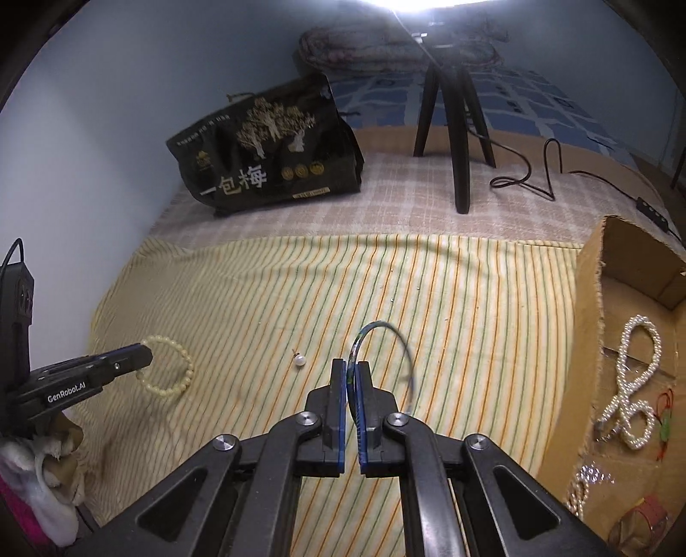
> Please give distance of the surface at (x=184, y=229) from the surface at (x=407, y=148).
37.2 cm
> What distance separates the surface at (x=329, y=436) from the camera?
7.4 cm
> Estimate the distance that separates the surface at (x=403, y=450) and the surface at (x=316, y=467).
2.7 cm
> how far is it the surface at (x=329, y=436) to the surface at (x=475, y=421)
12.2 cm
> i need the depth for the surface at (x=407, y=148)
33.1 cm
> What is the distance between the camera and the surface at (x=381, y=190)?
28.9 cm
